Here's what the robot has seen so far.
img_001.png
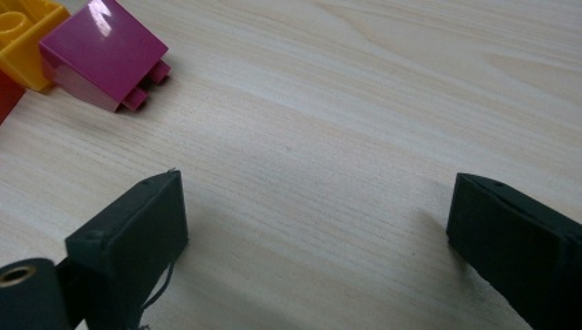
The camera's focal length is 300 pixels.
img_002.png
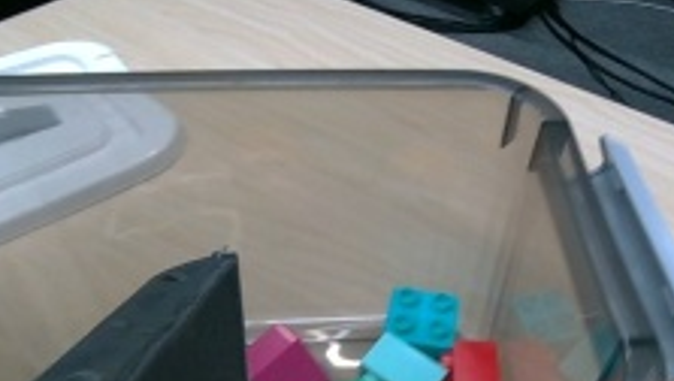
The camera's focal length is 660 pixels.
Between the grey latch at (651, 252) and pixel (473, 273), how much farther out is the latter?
11.0 centimetres

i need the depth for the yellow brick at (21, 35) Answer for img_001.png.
11.8 centimetres

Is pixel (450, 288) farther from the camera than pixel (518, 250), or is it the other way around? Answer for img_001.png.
Pixel (450, 288)

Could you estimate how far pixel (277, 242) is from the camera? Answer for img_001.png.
10.0 centimetres

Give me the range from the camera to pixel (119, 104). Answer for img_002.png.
25.9 centimetres

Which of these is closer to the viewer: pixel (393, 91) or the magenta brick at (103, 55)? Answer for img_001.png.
The magenta brick at (103, 55)

